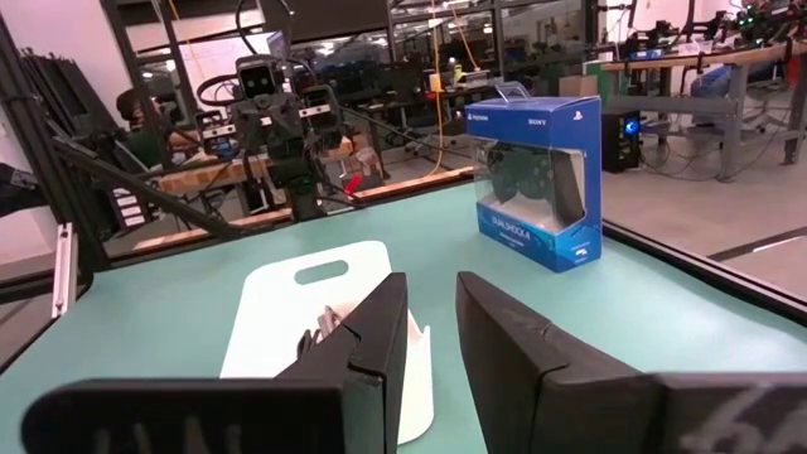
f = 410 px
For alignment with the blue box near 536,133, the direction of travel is right.
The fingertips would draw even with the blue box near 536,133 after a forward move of 0.345 metres.
